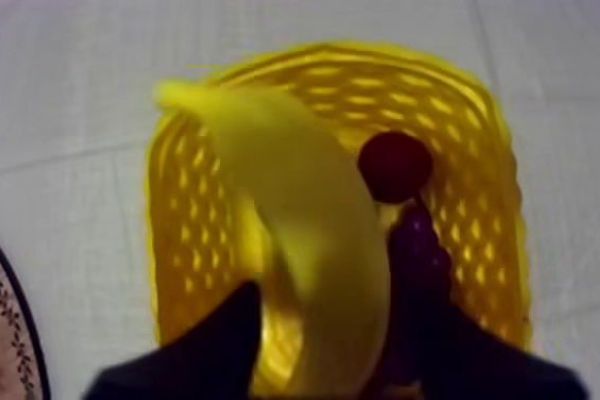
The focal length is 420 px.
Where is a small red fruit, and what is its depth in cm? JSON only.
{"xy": [395, 166], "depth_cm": 24.5}
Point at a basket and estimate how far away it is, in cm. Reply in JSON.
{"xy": [333, 55], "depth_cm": 19.0}
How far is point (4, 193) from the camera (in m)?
0.275
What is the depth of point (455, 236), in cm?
24.5
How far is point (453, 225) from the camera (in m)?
0.245
